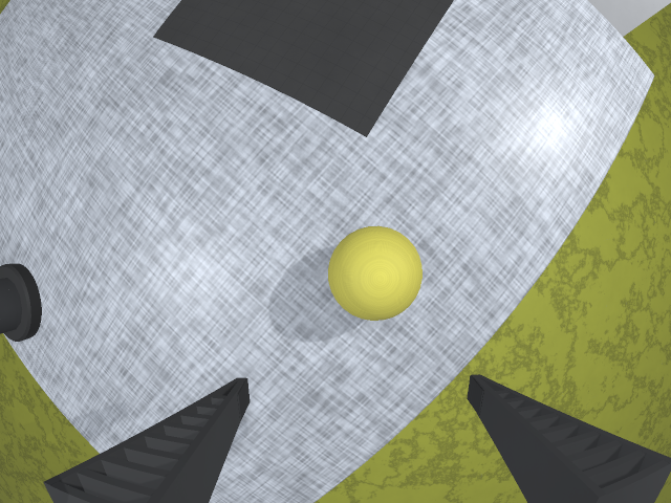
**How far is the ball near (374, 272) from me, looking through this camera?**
211 millimetres

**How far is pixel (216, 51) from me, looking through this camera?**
273 millimetres

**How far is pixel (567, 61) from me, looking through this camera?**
265 millimetres

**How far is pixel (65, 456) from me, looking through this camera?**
999 millimetres

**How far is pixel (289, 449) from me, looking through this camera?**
285 millimetres

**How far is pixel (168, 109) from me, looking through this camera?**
276 millimetres

